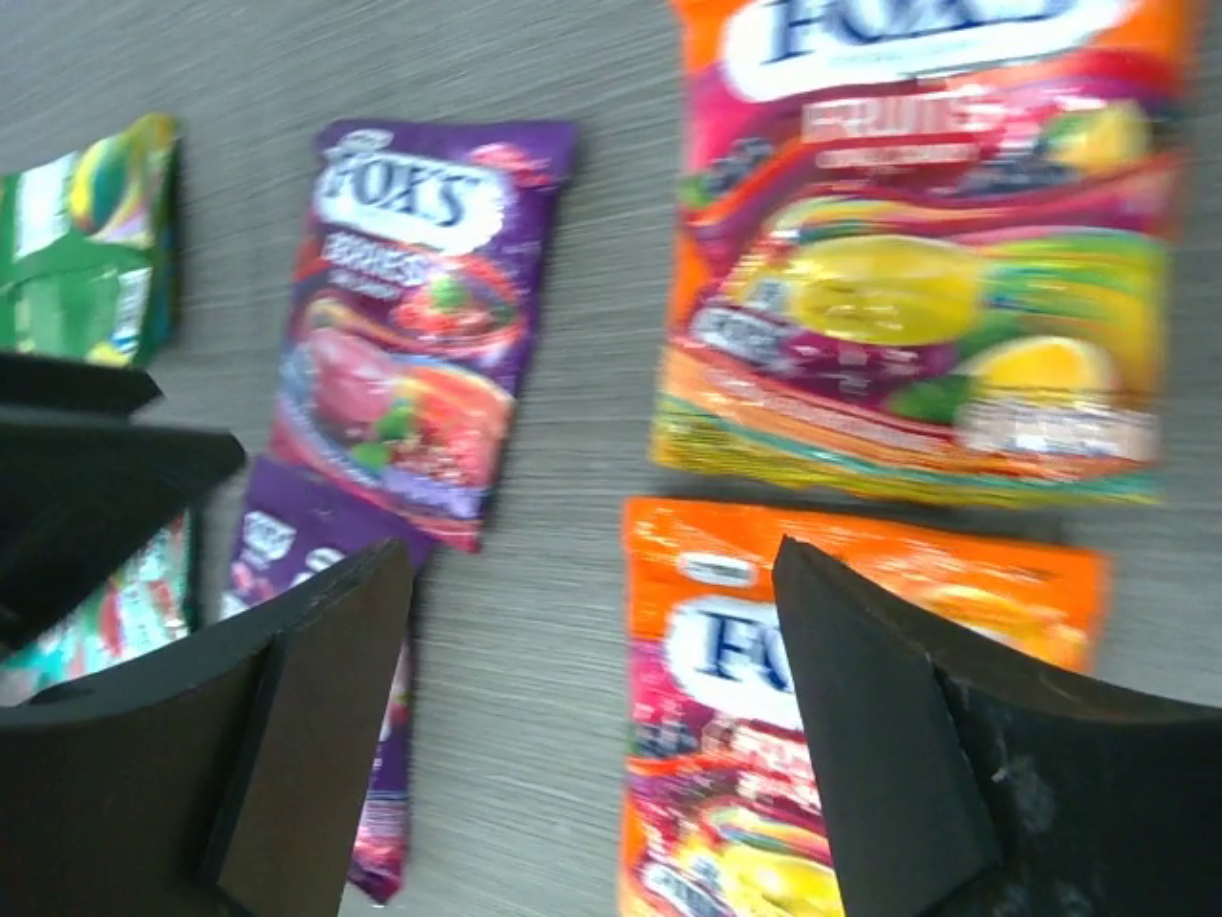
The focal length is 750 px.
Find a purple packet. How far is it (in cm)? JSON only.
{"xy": [413, 319], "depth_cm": 29.4}
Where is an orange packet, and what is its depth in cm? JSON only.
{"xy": [722, 816], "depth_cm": 23.2}
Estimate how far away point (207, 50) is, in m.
0.383
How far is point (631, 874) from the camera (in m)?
0.255
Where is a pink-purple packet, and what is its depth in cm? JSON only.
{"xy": [298, 526], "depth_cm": 34.2}
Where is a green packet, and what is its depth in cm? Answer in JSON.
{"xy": [86, 218], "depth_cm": 39.8}
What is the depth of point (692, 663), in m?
0.236
